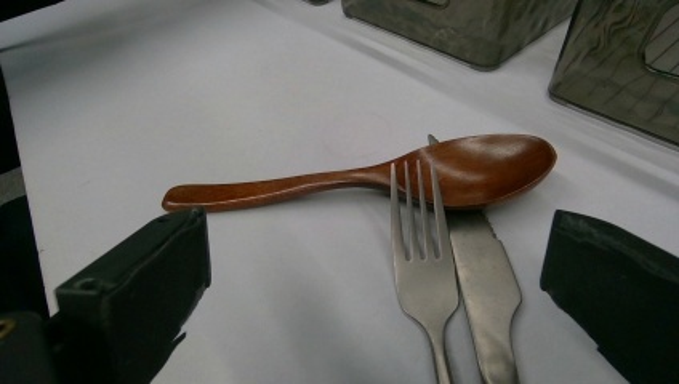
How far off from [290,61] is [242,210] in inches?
5.48

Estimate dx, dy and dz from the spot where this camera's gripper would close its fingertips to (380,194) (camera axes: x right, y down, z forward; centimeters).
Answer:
(1.1, -0.5, 5.5)

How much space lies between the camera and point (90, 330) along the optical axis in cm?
5.4

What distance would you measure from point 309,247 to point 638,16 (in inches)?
6.66

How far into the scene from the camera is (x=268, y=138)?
0.684 ft

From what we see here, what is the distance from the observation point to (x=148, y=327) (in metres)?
0.064

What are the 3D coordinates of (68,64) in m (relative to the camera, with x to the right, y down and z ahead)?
(-0.252, -0.119, 0.322)

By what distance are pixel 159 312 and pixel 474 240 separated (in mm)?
119

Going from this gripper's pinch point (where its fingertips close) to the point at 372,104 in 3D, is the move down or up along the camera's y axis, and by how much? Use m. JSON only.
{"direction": "up", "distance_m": 0.060}

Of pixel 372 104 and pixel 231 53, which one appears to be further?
pixel 231 53

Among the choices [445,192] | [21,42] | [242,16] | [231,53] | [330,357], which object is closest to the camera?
[330,357]

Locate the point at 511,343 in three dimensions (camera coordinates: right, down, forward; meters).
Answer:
(0.059, 0.051, 0.117)

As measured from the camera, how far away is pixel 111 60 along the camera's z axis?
0.314 metres

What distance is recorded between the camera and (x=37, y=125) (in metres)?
0.260

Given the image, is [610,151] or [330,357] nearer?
[330,357]

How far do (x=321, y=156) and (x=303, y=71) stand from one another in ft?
0.299

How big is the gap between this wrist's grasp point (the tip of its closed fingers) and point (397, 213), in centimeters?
4.4

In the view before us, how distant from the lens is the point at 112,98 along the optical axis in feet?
0.881

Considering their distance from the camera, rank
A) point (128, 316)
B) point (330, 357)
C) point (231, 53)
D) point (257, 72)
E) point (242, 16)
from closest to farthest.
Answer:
point (128, 316) < point (330, 357) < point (257, 72) < point (231, 53) < point (242, 16)

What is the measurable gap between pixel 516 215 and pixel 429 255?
43 millimetres

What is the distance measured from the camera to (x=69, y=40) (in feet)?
1.179

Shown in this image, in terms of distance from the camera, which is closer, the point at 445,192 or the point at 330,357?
the point at 330,357

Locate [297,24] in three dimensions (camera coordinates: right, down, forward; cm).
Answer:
(-3.6, -14.5, 30.0)

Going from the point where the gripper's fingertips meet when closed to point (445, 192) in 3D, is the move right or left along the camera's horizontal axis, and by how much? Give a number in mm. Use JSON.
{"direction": "right", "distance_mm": 36}

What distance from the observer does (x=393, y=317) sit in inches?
5.09

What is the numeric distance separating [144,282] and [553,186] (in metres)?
0.161

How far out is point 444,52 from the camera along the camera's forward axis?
0.232 m
